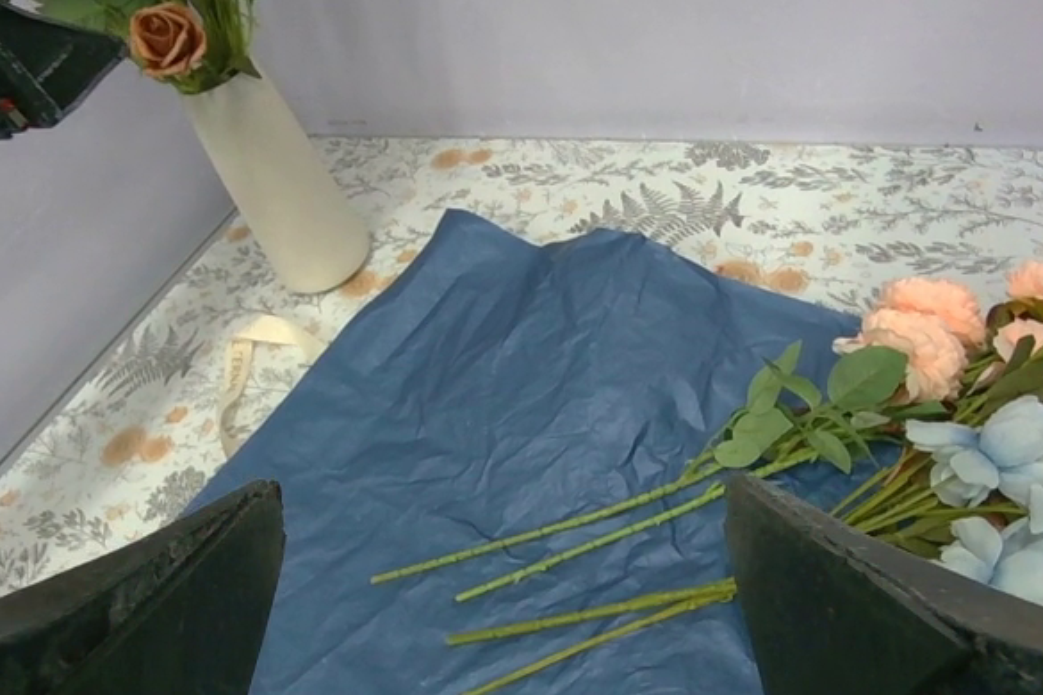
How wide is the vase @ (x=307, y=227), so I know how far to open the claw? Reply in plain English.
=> In reality, the vase @ (x=307, y=227) is 8.6 cm wide.
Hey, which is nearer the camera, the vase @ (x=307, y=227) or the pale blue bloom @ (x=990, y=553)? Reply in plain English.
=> Comparing how far the vase @ (x=307, y=227) and the pale blue bloom @ (x=990, y=553) are from the camera, the nearer is the pale blue bloom.
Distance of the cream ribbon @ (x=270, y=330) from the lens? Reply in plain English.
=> The cream ribbon @ (x=270, y=330) sits 74.6 cm from the camera.
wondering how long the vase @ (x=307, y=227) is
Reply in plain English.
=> In real life, the vase @ (x=307, y=227) is about 20.6 cm long.
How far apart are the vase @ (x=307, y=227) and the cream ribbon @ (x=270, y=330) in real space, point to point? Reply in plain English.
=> The distance separating the vase @ (x=307, y=227) and the cream ribbon @ (x=270, y=330) is roughly 10.9 cm.
